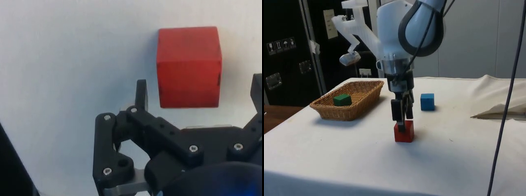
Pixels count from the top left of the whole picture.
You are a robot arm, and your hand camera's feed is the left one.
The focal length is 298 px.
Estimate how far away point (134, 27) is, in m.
0.261
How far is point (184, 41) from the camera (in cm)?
24.4
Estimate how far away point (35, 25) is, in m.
0.266
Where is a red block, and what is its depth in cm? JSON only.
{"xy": [189, 66], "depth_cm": 22.8}
